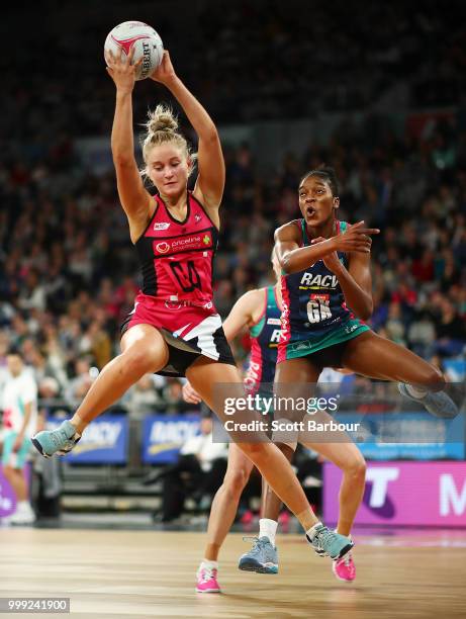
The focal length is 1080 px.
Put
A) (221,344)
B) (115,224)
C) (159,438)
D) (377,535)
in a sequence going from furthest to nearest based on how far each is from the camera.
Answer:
(115,224), (159,438), (377,535), (221,344)

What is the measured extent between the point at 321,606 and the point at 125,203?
90.1 inches

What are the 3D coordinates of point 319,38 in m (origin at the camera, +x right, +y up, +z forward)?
(1.84, 5.71, 22.83)

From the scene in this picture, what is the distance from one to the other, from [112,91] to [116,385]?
20.7 m

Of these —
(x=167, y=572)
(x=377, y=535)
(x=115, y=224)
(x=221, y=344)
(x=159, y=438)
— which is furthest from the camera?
(x=115, y=224)

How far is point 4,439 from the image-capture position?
45.5 feet

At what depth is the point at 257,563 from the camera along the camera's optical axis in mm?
6461

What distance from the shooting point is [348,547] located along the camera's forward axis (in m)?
5.98

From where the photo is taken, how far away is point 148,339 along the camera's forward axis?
5.53 metres

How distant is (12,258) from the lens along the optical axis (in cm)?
2088

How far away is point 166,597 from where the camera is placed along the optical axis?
569cm

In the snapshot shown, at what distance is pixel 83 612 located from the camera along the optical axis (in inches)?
192

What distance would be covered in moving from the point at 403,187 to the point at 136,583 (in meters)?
13.0

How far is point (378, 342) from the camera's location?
6.45 meters

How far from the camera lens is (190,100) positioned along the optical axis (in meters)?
5.86

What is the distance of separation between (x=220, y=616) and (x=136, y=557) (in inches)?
137

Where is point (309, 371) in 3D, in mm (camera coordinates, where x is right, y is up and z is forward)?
(468, -378, 6578)

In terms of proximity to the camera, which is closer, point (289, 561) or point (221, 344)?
point (221, 344)

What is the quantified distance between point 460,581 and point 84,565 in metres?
2.59

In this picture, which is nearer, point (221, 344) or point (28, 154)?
point (221, 344)

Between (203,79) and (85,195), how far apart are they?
3.95 metres

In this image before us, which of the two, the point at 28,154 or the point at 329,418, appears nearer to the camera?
the point at 329,418

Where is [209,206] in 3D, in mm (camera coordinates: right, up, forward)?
(-129, 567, 5977)
